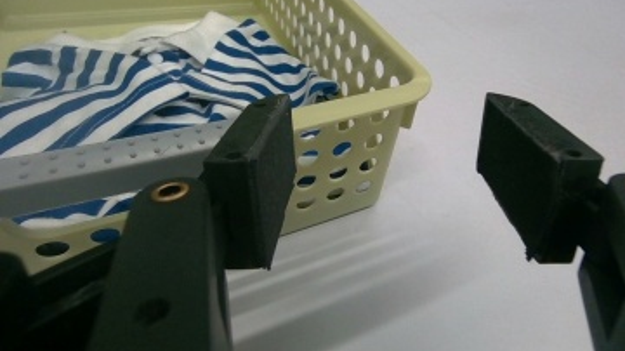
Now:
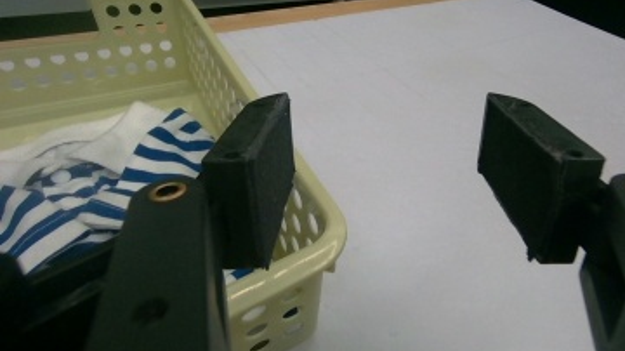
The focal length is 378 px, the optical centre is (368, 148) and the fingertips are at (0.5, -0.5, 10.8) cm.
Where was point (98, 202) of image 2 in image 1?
[191, 78]
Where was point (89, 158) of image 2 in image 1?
[179, 45]
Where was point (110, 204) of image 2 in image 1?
[200, 80]
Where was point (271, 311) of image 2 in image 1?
[354, 155]
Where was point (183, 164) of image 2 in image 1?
[256, 62]
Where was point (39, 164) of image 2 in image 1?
[137, 44]
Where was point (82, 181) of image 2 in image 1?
[171, 65]
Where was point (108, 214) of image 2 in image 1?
[199, 87]
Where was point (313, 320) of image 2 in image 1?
[380, 183]
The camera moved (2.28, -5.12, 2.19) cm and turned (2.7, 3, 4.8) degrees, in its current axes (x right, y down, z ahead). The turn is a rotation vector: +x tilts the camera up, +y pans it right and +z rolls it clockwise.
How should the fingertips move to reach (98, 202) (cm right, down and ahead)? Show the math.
Same point in image 1: (191, 78)
Lens distortion: small
With the camera's turn undone = (191, 78) rotated by (-2.7, -3, -4.8) degrees = (163, 111)
Disparity in y = 111 - 202 = -91 px
Pixels from centre = 111 - 148 = -37 px
Depth = (focal length · move down - pixels from centre · move ahead) / disparity = (378 · (-5.12) - (-37) · 2.19) / (-91) = (-1935.36 - (-81.03)) / (-91) = -1854.33 / (-91) = 20.4 cm
Right of the camera ≈ -14.7 cm
Down from the camera ≈ 3.0 cm
From the fingertips = (right, down, depth) - fingertips = (-14.7, 3.0, 20.4) - (0.5, -0.5, 10.8) = (-15.2, 3.5, 9.6) cm
Between the fingers? no
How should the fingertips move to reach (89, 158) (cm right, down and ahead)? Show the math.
Same point in image 1: (179, 45)
Lens distortion: small
With the camera's turn undone = (179, 45) rotated by (-2.7, -3, -4.8) degrees = (148, 78)
Disparity in y = 78 - 158 = -80 px
Pixels from centre = 78 - 148 = -70 px
Depth = (focal length · move down - pixels from centre · move ahead) / disparity = (378 · (-5.12) - (-70) · 2.19) / (-80) = (-1935.36 - (-153.3)) / (-80) = -1782.06 / (-80) = 22.3 cm
Right of the camera ≈ -16.6 cm
Down from the camera ≈ 0.6 cm
From the fingertips = (right, down, depth) - fingertips = (-16.6, 0.6, 22.3) - (0.5, -0.5, 10.8) = (-17.1, 1.1, 11.5) cm
Between the fingers? no
